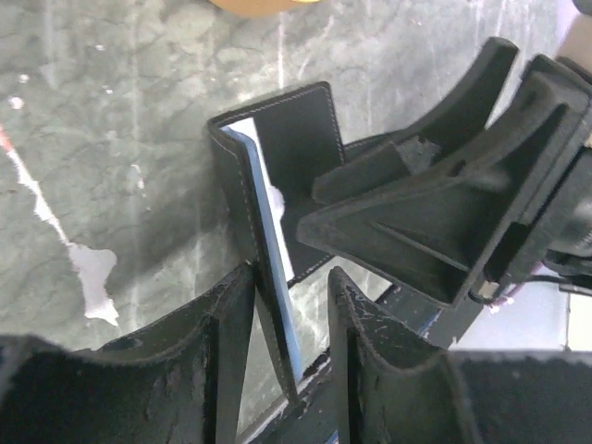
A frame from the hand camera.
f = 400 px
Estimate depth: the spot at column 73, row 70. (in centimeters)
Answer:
15 cm
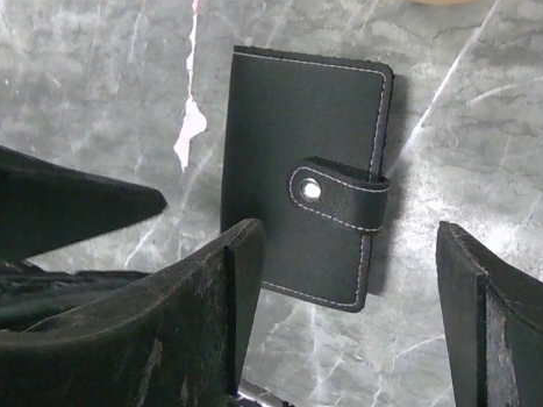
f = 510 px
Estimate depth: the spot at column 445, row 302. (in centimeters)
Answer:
13 cm
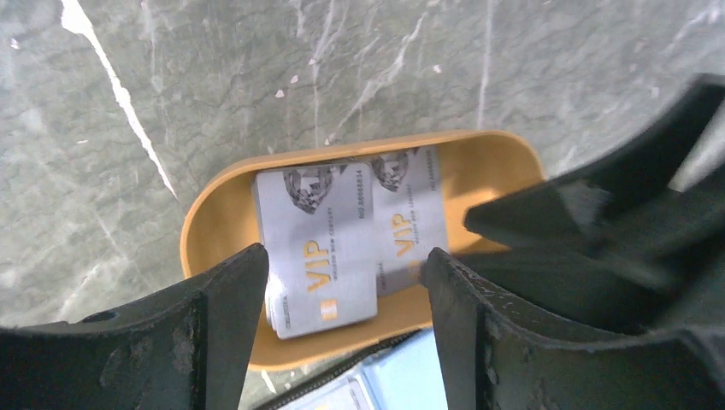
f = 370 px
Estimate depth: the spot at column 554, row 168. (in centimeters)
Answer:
26 cm
